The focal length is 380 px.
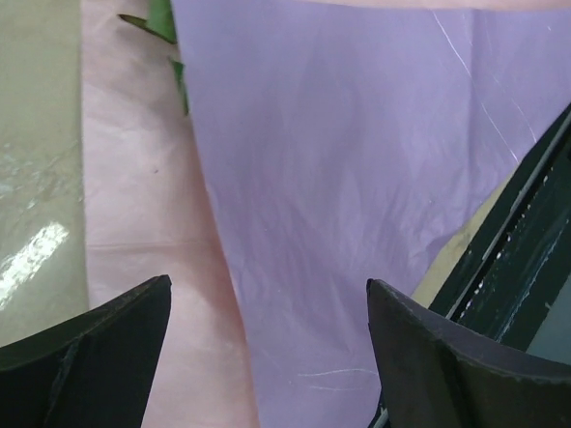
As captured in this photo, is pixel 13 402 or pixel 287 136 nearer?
pixel 13 402

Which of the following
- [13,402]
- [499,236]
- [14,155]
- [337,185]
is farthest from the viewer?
[499,236]

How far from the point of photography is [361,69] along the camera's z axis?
34.6 cm

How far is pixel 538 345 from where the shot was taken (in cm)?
44.3

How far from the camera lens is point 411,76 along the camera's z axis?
1.202 feet

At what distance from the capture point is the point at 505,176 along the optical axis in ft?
1.383

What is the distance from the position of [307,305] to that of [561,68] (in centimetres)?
42.3

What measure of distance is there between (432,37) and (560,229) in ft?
0.927

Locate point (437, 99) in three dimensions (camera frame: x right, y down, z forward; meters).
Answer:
(0.153, -0.116, 0.380)

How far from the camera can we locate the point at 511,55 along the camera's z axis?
41.3 cm

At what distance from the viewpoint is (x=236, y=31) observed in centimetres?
25.9

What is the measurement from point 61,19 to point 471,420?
1.040 feet

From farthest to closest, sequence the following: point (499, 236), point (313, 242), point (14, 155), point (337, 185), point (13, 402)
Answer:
point (499, 236) > point (337, 185) > point (313, 242) > point (14, 155) > point (13, 402)

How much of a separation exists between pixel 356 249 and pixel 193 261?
14.9 centimetres

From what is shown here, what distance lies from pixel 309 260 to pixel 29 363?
241 mm

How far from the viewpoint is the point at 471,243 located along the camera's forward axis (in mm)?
406

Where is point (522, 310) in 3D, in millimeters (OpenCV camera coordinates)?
(277, 113, 432)

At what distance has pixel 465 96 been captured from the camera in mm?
393

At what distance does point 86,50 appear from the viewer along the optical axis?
10.35 inches

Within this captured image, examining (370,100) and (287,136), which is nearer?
(287,136)

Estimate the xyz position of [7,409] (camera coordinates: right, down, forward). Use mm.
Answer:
(-45, 32, 60)

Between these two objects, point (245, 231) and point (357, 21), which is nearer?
point (245, 231)

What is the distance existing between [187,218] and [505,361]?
25.2 centimetres
